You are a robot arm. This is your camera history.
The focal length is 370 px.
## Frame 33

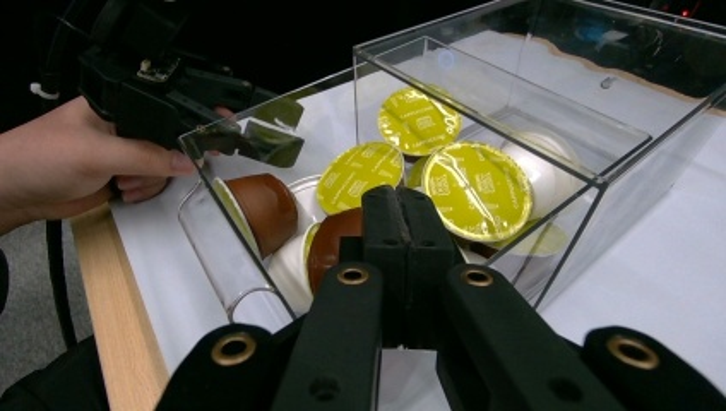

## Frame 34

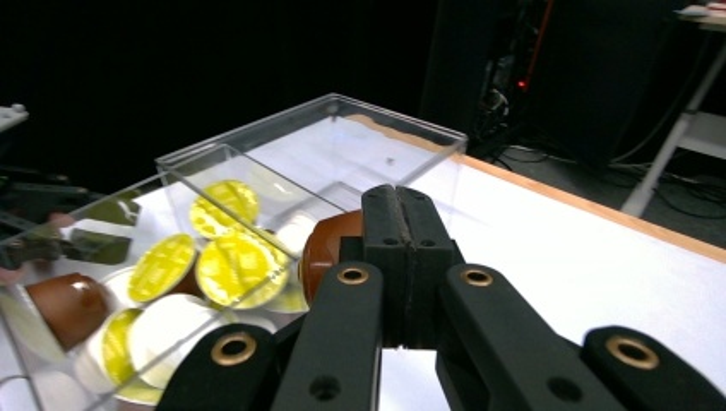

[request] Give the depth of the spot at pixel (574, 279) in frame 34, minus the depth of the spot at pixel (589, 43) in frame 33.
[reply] 4.7 cm
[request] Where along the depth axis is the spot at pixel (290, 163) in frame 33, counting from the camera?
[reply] roughly 23.9 cm
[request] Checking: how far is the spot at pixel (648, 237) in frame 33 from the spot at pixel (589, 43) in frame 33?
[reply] roughly 15.1 cm
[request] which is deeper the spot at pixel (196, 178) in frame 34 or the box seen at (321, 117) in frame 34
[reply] the box seen at (321, 117) in frame 34
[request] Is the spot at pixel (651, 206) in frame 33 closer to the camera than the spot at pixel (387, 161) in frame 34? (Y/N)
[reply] Y
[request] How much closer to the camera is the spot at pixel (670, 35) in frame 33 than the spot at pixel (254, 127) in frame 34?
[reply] 7.6 cm
